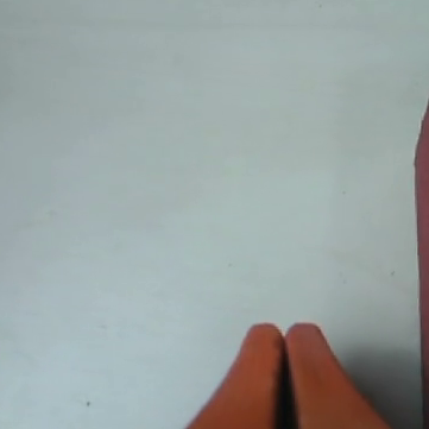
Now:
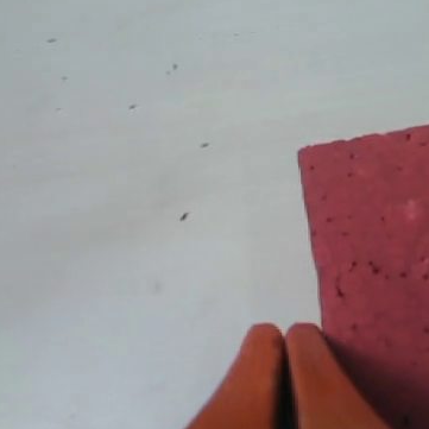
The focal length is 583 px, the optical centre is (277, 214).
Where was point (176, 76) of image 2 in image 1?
out of view
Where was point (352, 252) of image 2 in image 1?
moved
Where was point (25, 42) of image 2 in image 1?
out of view
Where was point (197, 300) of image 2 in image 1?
out of view
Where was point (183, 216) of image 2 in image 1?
out of view
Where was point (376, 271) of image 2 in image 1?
moved
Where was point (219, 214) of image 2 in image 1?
out of view
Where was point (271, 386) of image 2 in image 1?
on the gripper
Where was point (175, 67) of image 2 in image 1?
out of view
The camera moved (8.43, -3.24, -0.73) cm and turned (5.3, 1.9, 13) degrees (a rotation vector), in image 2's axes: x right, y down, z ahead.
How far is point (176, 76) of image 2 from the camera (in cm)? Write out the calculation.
Match in image 1: out of view, so can't triangulate
Depth ~ 20.6 cm
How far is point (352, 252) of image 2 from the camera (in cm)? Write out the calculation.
Match in image 1: it moved, so can't triangulate
Depth ~ 11.7 cm
